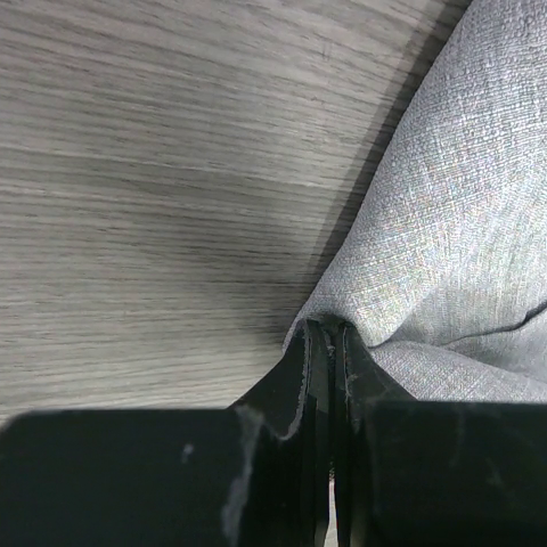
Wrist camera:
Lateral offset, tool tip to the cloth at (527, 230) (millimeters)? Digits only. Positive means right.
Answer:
73
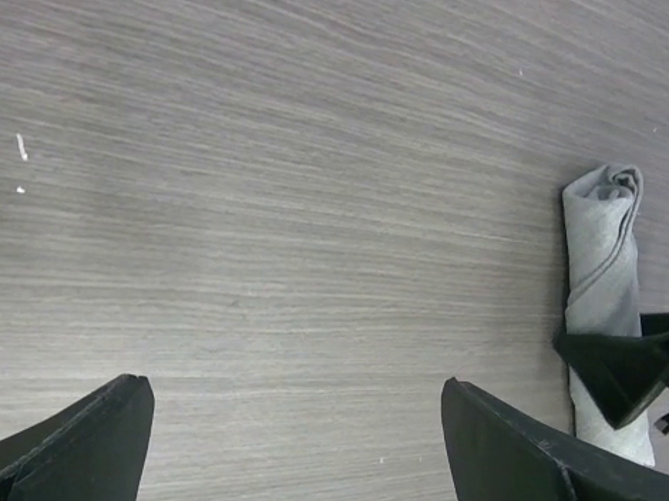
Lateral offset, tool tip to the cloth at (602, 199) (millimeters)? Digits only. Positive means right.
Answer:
210
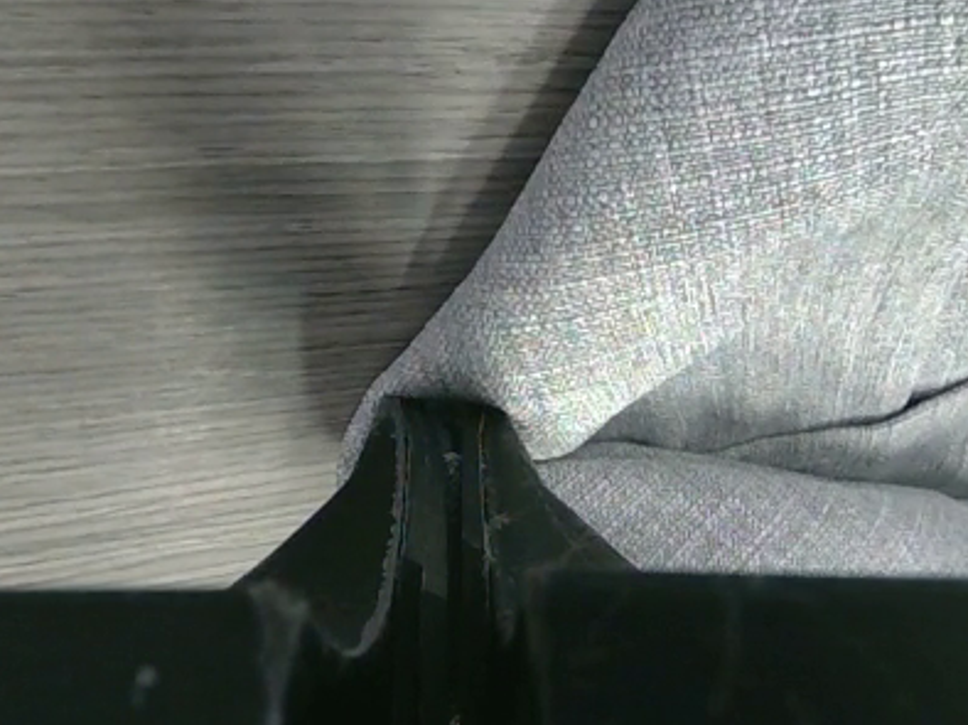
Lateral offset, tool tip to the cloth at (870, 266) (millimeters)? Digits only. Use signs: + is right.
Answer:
69
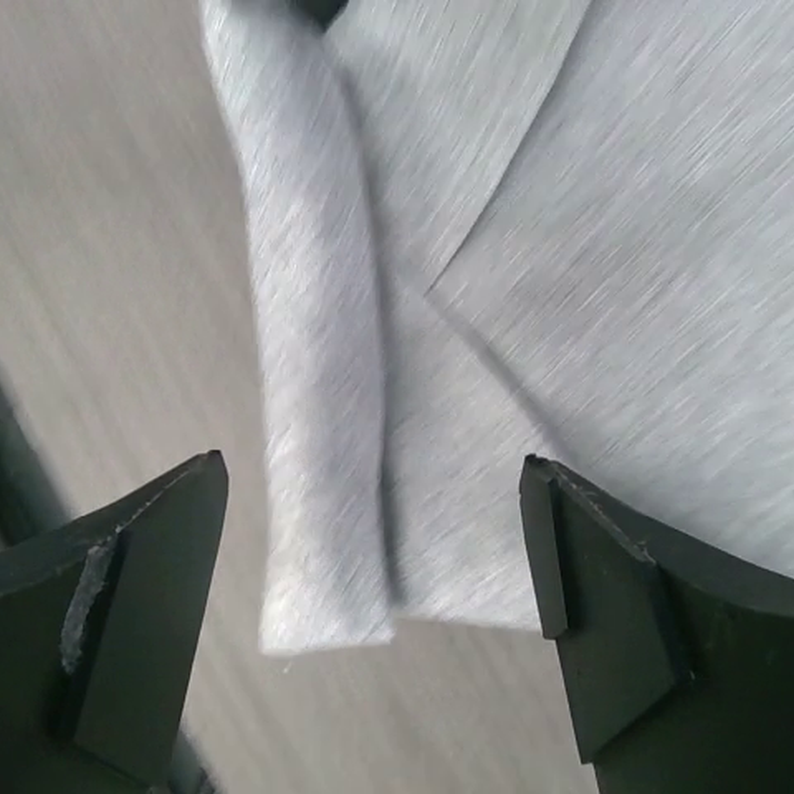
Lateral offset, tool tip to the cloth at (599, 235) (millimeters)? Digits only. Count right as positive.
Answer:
72
